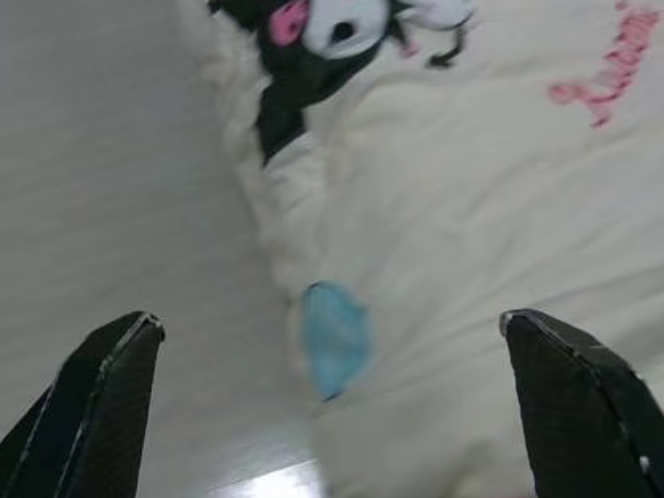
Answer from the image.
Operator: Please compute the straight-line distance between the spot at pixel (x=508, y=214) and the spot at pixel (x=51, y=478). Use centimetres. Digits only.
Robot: 38.0
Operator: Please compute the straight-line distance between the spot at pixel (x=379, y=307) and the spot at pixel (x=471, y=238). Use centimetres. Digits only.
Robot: 7.1
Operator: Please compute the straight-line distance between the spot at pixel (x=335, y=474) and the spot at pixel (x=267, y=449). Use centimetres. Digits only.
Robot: 41.2
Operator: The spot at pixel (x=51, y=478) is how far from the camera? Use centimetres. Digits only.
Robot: 6.9
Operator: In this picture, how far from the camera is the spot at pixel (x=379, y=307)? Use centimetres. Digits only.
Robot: 41.8
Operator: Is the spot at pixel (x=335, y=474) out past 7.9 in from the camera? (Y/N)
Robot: Y
